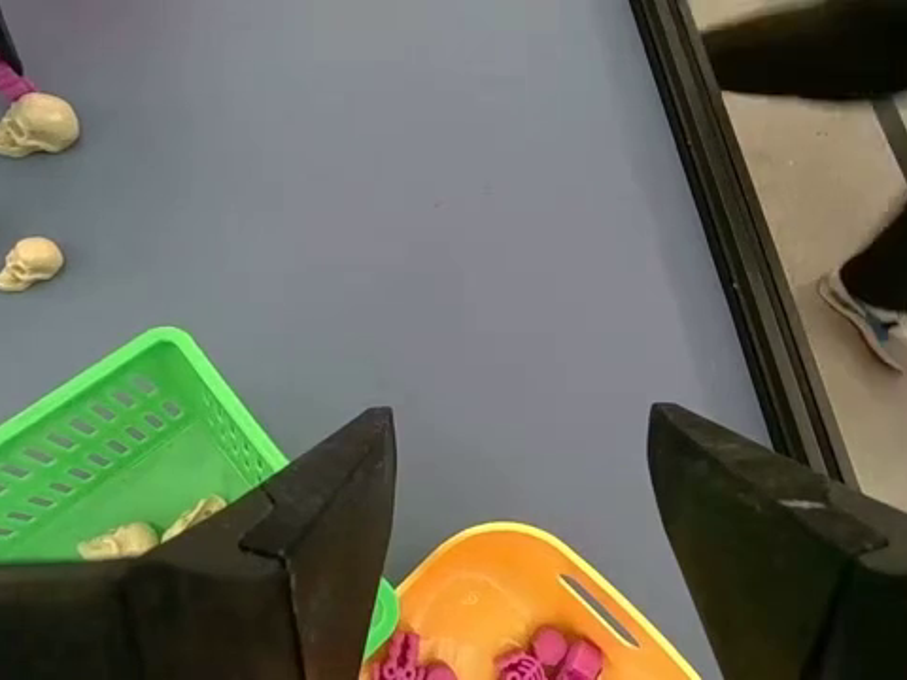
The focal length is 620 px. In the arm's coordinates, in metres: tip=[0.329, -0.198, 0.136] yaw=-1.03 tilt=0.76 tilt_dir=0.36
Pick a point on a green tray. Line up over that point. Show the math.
Green tray: at (138, 441)
Spot straight below the gripper: (426, 519)
Offset right in the image ≈ -0.102 m
Offset up in the image ≈ 0.022 m
Image right, in the arm's axes = (cos(yaw), sin(yaw)) = (cos(-1.03), sin(-1.03)) = (0.515, -0.857)
Image up, in the arm's axes = (-sin(yaw), cos(yaw)) = (0.857, 0.515)
Move = offset right × image right + offset up × image up = -0.102 × (0.515, -0.857) + 0.022 × (0.857, 0.515) = (-0.034, 0.099) m
Target = tip + move = (0.329, -0.198) + (-0.034, 0.099) = (0.295, -0.099) m
Length of the move = √((-0.034)² + 0.099²) = 0.105 m
Already lined up (within 0.02 m)? 0.105 ≥ 0.02, so no
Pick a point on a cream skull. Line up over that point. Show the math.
Cream skull: at (38, 125)
Spot straight below the gripper: (426, 519)
Offset right in the image ≈ -0.160 m
Offset up in the image ≈ 0.142 m
Image right, in the arm's axes = (cos(yaw), sin(yaw)) = (cos(-1.03), sin(-1.03)) = (0.515, -0.857)
Image up, in the arm's axes = (-sin(yaw), cos(yaw)) = (0.857, 0.515)
Move = offset right × image right + offset up × image up = -0.160 × (0.515, -0.857) + 0.142 × (0.857, 0.515) = (0.039, 0.210) m
Target = tip + move = (0.329, -0.198) + (0.039, 0.210) = (0.368, 0.012) m
Length of the move = √(0.039² + 0.210²) = 0.214 m
Already lined up (within 0.02 m)? 0.214 ≥ 0.02, so no
